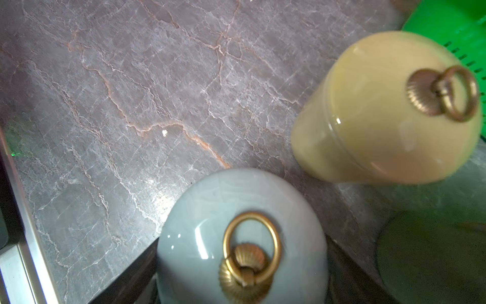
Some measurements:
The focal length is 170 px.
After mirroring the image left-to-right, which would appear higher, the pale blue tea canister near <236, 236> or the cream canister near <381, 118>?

The cream canister.

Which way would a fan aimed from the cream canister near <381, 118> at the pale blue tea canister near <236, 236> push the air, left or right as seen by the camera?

Left.

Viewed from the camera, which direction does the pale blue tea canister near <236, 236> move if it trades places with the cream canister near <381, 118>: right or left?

Right.

